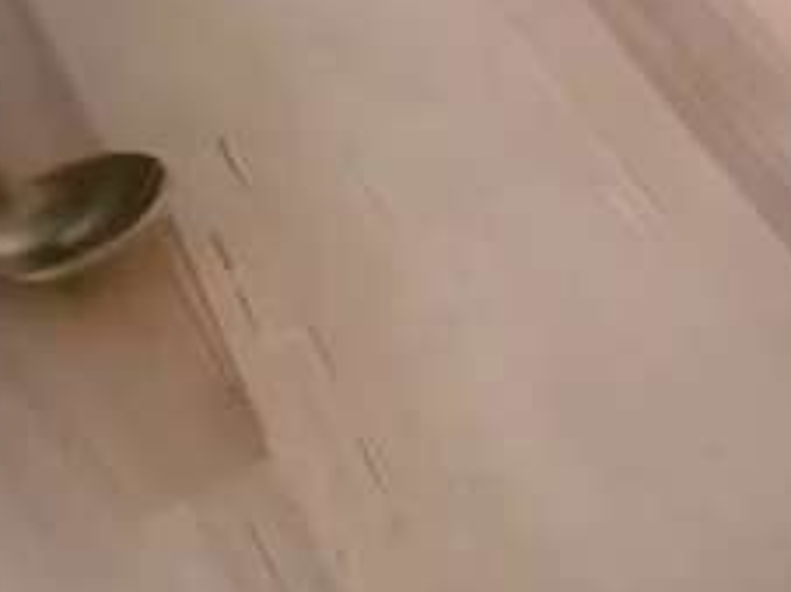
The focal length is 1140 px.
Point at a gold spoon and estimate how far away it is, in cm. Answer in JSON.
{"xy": [64, 222], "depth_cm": 21.2}
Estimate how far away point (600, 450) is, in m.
0.21
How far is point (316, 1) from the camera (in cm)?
25.5
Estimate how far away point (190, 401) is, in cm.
20.4
